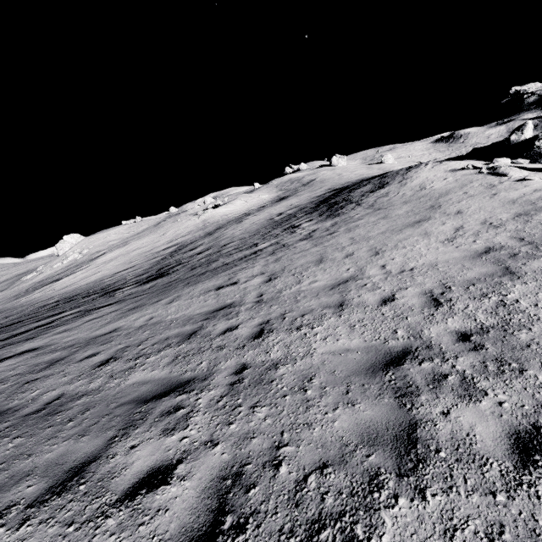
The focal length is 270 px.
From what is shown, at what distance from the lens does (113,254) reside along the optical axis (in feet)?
122

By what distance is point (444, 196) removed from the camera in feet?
47.7

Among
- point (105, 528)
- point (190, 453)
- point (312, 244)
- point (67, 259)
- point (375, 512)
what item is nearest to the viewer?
point (375, 512)

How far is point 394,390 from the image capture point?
12.7ft

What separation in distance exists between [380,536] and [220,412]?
256 centimetres

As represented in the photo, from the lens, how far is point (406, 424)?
129 inches

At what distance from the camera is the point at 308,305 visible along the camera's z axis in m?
7.49

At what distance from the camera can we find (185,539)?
8.25ft

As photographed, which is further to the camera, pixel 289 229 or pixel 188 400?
pixel 289 229

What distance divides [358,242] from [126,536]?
441 inches

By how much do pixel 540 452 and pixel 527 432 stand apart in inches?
10.0

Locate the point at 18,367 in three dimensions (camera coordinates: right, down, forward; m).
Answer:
(-7.59, 2.91, 8.13)

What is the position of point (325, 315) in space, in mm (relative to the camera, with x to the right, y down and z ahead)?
(1347, 1097, 6684)

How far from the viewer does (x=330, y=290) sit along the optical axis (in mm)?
8164

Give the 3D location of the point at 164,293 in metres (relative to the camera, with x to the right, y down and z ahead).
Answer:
(-5.07, 1.07, 12.94)

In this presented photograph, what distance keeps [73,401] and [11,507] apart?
256cm

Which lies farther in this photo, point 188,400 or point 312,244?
point 312,244

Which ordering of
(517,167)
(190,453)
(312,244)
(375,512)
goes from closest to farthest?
(375,512) → (190,453) → (312,244) → (517,167)

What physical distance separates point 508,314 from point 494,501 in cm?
404

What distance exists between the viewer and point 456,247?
28.9 feet

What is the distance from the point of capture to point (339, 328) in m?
6.02

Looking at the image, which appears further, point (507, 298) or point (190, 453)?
point (507, 298)

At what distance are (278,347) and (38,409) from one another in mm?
4995
